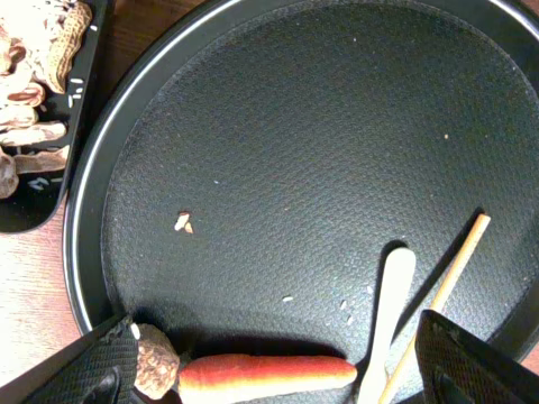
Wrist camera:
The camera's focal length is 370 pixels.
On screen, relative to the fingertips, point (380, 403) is lower.
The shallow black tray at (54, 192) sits 171 millimeters from the gripper's fingertips.
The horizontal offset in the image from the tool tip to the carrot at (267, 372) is 8 millimeters left.
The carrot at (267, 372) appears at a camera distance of 251 millimeters.
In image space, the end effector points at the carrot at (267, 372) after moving down.
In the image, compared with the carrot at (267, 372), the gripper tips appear higher.
